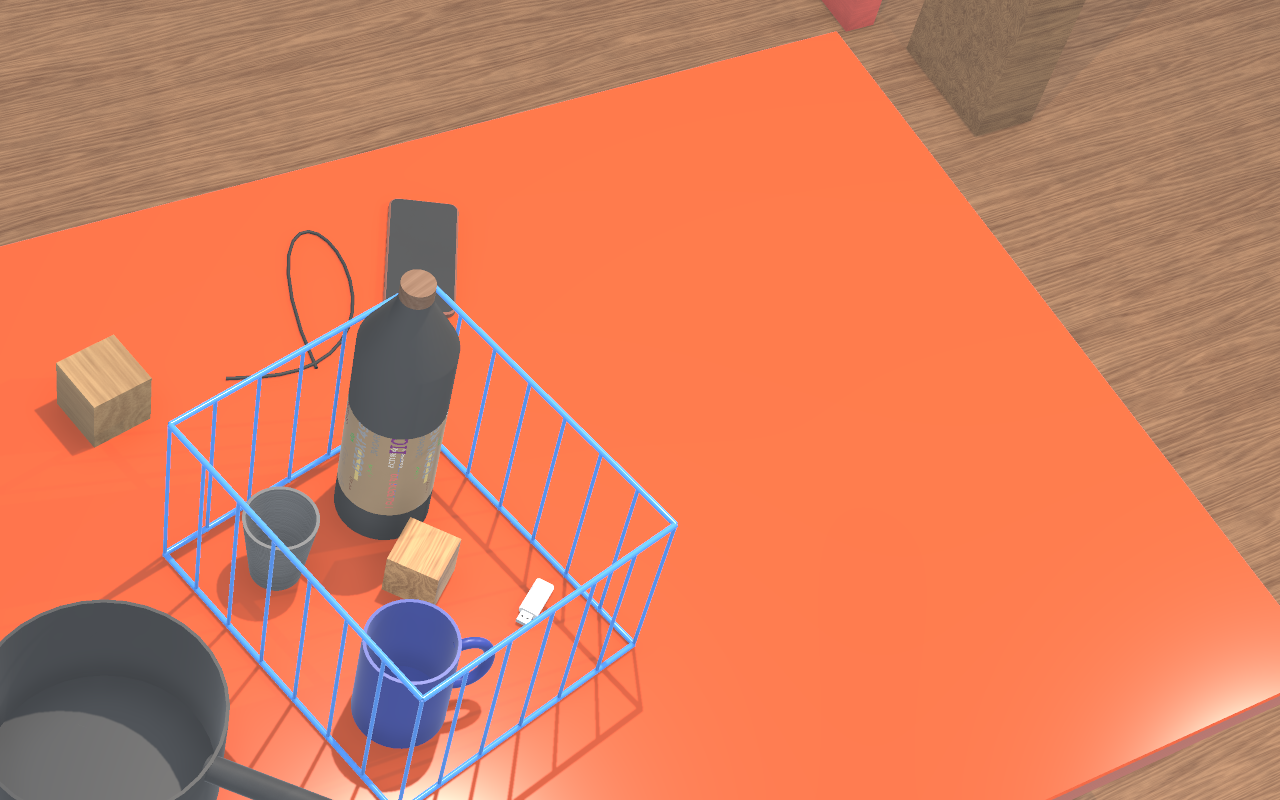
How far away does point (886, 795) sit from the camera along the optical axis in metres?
1.991

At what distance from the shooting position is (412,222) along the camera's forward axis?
7.498 feet

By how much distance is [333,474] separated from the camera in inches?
82.25

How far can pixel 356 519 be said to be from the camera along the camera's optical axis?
6.691ft

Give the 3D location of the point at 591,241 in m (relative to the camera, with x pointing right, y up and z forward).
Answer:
(-0.050, 0.164, 2.327)

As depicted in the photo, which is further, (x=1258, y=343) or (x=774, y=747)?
(x=1258, y=343)

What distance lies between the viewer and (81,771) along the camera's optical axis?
1.857m

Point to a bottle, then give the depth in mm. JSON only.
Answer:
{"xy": [396, 411], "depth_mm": 1904}

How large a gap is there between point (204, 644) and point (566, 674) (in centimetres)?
31.8

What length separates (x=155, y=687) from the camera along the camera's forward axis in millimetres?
1916

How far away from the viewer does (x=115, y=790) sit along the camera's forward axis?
185.2 centimetres

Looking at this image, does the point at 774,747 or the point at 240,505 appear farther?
the point at 774,747

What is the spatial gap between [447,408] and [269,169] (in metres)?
1.550

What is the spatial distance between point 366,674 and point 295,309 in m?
0.467

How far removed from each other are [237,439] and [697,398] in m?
0.452

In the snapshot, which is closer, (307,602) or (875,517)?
(307,602)

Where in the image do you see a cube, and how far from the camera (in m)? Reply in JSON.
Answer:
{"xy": [103, 390], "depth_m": 2.024}

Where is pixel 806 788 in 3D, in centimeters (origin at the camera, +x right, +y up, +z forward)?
(14.6, -34.1, 198.0)

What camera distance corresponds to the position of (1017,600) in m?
2.148
